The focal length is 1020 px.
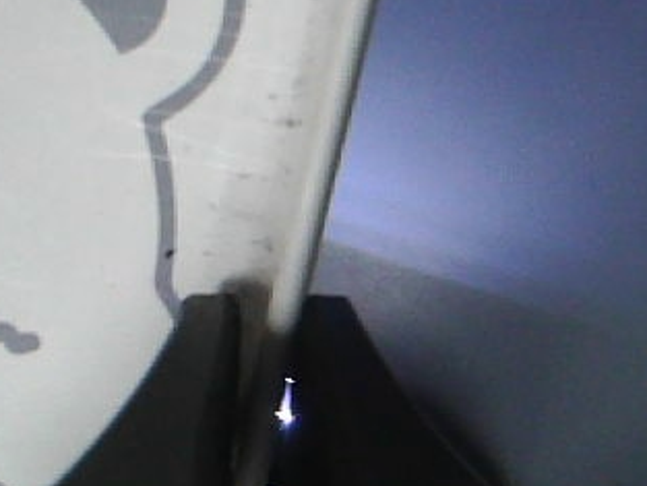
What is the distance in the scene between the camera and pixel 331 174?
0.115 metres

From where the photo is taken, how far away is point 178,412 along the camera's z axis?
0.296 feet

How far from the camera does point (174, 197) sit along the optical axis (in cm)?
12.2

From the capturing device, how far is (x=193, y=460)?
8.3 cm

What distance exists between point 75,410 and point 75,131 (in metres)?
0.036

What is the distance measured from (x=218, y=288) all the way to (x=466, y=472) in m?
0.048

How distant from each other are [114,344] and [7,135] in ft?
0.097

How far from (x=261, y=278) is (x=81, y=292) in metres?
0.024

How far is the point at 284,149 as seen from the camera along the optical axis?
0.117 metres

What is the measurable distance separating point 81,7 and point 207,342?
46mm

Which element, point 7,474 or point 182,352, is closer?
point 182,352

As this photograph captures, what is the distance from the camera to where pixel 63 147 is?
12.5 cm

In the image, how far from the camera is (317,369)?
99 mm

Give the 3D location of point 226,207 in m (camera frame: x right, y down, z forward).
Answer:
(-0.011, -0.004, 0.121)

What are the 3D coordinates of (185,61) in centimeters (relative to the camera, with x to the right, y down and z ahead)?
(-1.6, -2.1, 11.8)

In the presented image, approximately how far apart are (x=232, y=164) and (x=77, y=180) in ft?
0.069

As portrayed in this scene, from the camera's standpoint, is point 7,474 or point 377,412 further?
point 7,474

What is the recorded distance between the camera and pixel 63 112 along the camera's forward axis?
0.124 meters

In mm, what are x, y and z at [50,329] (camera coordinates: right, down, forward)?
(-35, 11, 131)

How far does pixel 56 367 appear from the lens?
0.132 metres
